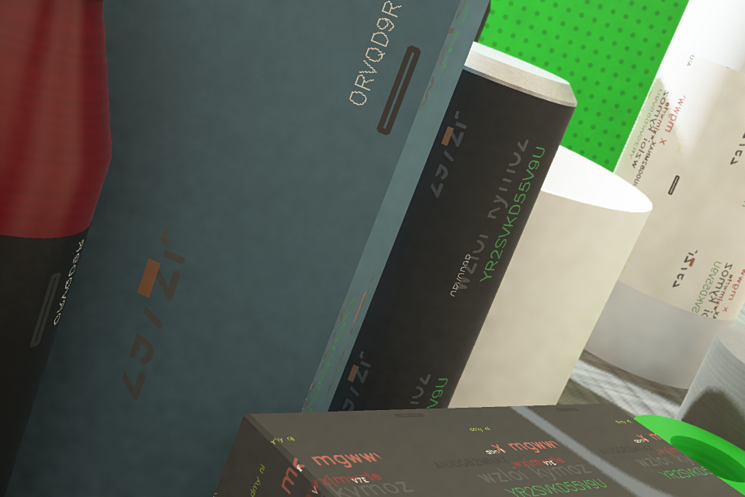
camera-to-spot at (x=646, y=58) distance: 274.1 cm
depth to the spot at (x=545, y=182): 51.1 cm
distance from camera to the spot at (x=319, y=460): 20.0 cm
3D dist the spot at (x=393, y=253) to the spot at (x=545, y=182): 22.8 cm
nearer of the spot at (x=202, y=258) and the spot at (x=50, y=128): the spot at (x=50, y=128)
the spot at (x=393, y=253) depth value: 29.8 cm
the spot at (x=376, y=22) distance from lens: 21.4 cm
